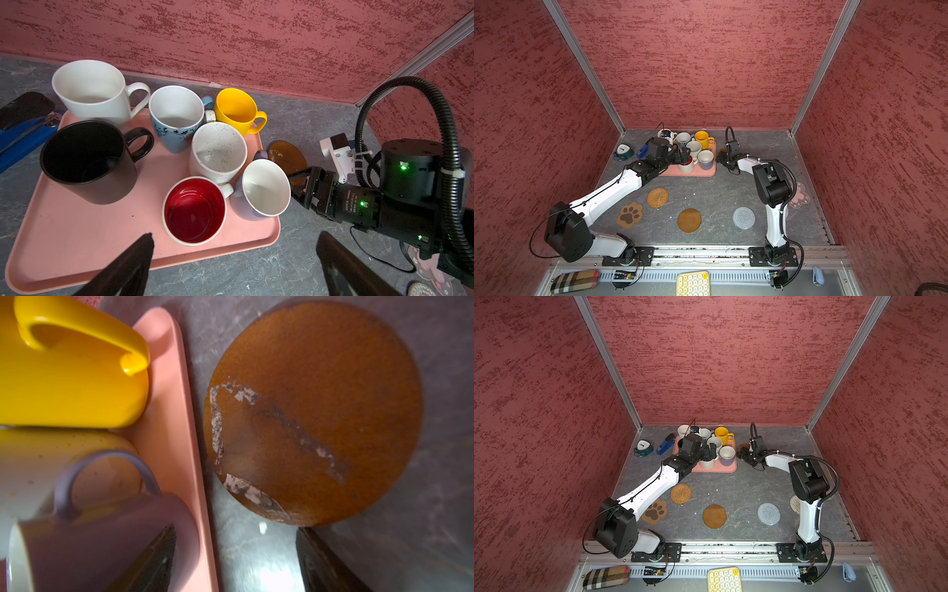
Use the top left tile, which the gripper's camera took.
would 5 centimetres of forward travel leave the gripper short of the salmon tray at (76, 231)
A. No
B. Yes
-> B
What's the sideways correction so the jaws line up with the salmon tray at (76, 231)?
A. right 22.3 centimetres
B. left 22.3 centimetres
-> B
